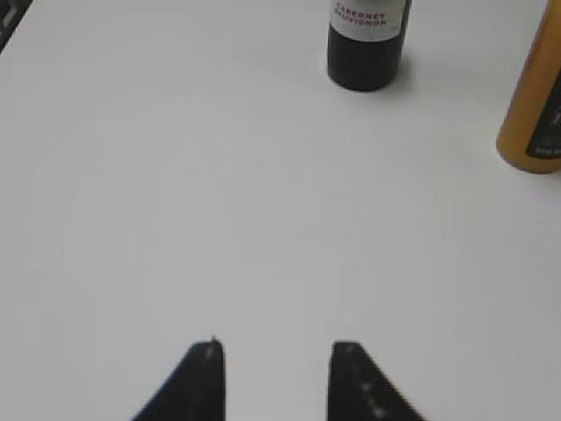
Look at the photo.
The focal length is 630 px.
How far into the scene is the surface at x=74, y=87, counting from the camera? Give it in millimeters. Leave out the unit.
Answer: 537
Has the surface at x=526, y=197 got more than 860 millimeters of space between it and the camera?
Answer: No
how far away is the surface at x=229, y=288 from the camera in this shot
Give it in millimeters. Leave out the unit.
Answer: 396
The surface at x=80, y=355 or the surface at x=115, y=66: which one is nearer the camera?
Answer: surface at x=80, y=355
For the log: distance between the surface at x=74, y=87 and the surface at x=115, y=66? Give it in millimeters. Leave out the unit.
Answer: 42
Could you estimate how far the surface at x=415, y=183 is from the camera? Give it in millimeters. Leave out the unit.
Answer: 455
